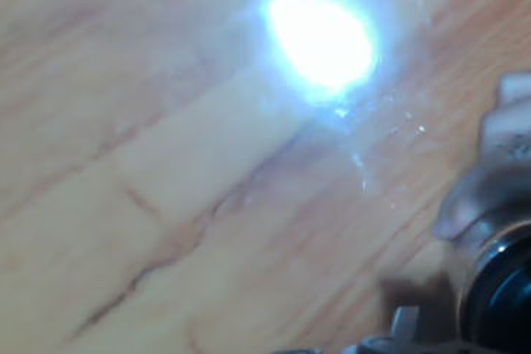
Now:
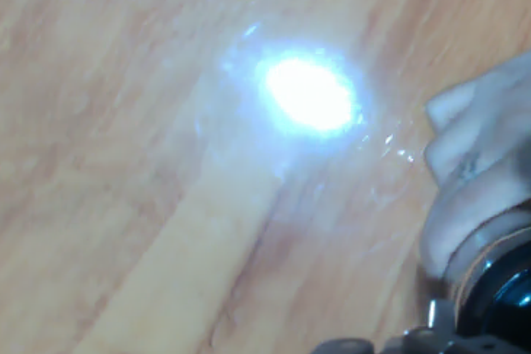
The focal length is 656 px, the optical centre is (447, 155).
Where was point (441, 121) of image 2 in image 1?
[508, 96]
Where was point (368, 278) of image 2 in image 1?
[381, 212]
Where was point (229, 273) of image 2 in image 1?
[258, 154]
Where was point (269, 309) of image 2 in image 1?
[281, 202]
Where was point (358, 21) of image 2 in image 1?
out of view
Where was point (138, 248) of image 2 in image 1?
[185, 97]
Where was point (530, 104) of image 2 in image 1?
out of view
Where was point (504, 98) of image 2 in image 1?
out of view
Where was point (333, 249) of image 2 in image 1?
[361, 173]
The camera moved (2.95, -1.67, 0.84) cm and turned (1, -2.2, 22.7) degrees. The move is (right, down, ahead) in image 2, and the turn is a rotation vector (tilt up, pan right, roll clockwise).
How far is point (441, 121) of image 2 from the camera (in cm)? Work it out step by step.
Match in image 1: (508, 96)
Lens distortion: small
Without the rotation = (508, 96) rotated by (-1, 2.2, -22.7) degrees = (507, 83)
Parallax in x = 507 - 441 = 66 px
Pixels from centre = 507 - 447 = 60 px
Depth = (focal length · move right - pixels from centre · move ahead) / parallax = (656 · 2.95 - 60 · 0.84) / 66 = (1935.2 - 50.4) / 66 = 1884.8 / 66 = 28.6 cm
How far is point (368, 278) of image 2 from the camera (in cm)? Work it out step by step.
Match in image 1: (381, 212)
Lens distortion: small
Without the rotation = (381, 212) rotated by (-1, 2.2, -22.7) degrees = (435, 239)
Parallax in x = 435 - 368 = 67 px
Pixels from centre = 435 - 447 = -12 px
Depth = (focal length · move right - pixels from centre · move ahead) / parallax = (656 · 2.95 - (-12) · 0.84) / 67 = (1935.2 - (-10.08)) / 67 = 1945.28 / 67 = 29.0 cm
